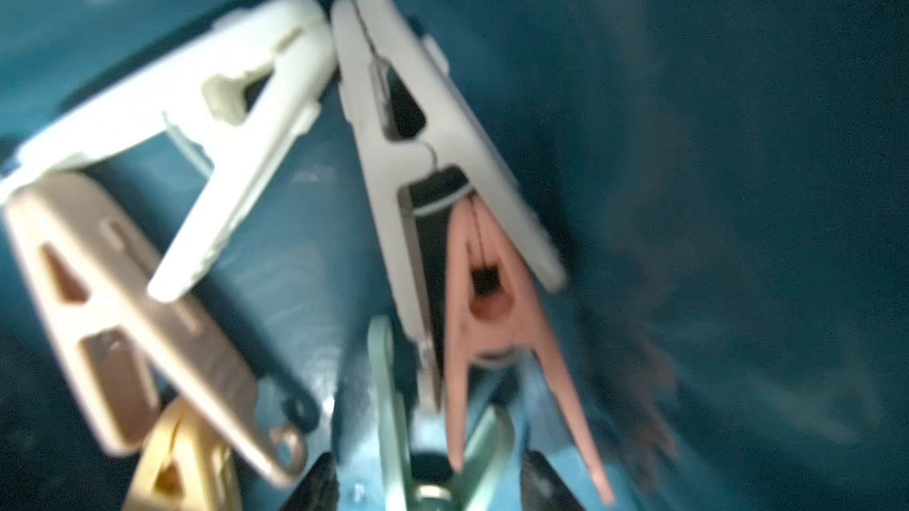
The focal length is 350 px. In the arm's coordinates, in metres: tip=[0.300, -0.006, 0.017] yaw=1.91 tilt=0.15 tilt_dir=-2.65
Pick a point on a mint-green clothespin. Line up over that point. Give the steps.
Mint-green clothespin: at (385, 401)
Spot straight below the gripper: (423, 468)
Error right in the image ≈ -0.009 m
Error up in the image ≈ 0.026 m
Image right, in the arm's axes = (cos(yaw), sin(yaw)) = (cos(1.91), sin(1.91)) = (-0.333, 0.943)
Image up, in the arm's axes = (-sin(yaw), cos(yaw)) = (-0.943, -0.333)
Move = error right × image right + error up × image up = -0.009 × (-0.333, 0.943) + 0.026 × (-0.943, -0.333) = (-0.022, -0.017) m
New position = tip + move = (0.300, -0.006) + (-0.022, -0.017) = (0.278, -0.023) m
Length of the move = √((-0.022)² + (-0.017)²) = 0.028 m
Already lined up (within 0.02 m)? 0.028 ≥ 0.02, so no
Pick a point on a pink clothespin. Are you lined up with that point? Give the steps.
Pink clothespin: at (489, 313)
Spot straight below the gripper: (423, 468)
Error right in the image ≈ 0.013 m
Error up in the image ≈ 0.047 m
Image right, in the arm's axes = (cos(yaw), sin(yaw)) = (cos(1.91), sin(1.91)) = (-0.333, 0.943)
Image up, in the arm's axes = (-sin(yaw), cos(yaw)) = (-0.943, -0.333)
Move = error right × image right + error up × image up = 0.013 × (-0.333, 0.943) + 0.047 × (-0.943, -0.333) = (-0.049, -0.003) m
New position = tip + move = (0.300, -0.006) + (-0.049, -0.003) = (0.251, -0.009) m
Length of the move = √((-0.049)² + (-0.003)²) = 0.049 m
Lined up (within 0.02 m)? 0.049 ≥ 0.02, so no
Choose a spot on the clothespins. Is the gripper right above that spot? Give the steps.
Clothespins: at (172, 318)
Spot straight below the gripper: (423, 468)
Error right in the image ≈ -0.054 m
Error up in the image ≈ 0.046 m
Image right, in the arm's axes = (cos(yaw), sin(yaw)) = (cos(1.91), sin(1.91)) = (-0.333, 0.943)
Image up, in the arm's axes = (-sin(yaw), cos(yaw)) = (-0.943, -0.333)
Move = error right × image right + error up × image up = -0.054 × (-0.333, 0.943) + 0.046 × (-0.943, -0.333) = (-0.025, -0.066) m
New position = tip + move = (0.300, -0.006) + (-0.025, -0.066) = (0.275, -0.072) m
Length of the move = √((-0.025)² + (-0.066)²) = 0.071 m
Lined up (within 0.02 m)? 0.071 ≥ 0.02, so no
